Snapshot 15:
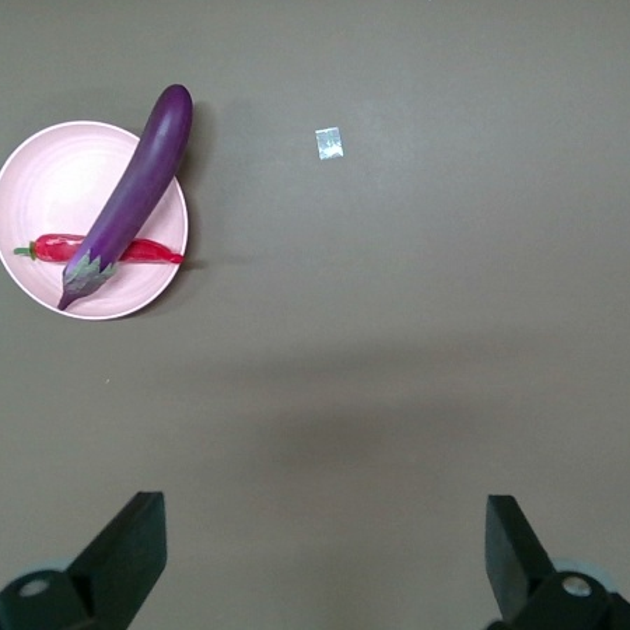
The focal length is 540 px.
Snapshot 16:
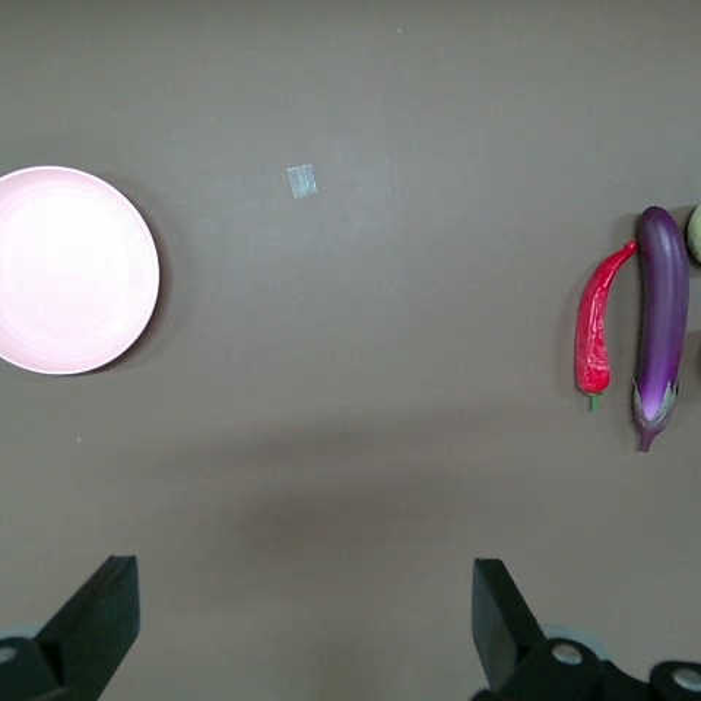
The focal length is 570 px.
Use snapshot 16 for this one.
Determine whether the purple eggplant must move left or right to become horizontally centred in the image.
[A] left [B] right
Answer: A
